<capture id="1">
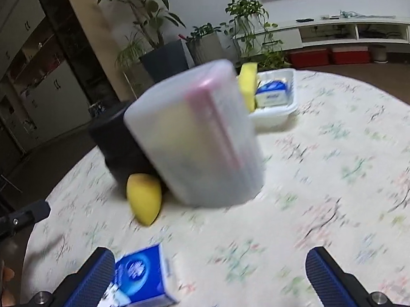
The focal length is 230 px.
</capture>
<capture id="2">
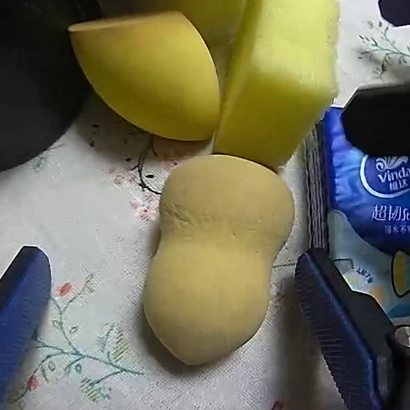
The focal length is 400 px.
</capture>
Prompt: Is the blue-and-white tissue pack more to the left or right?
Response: right

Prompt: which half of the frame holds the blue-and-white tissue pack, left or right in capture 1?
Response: left

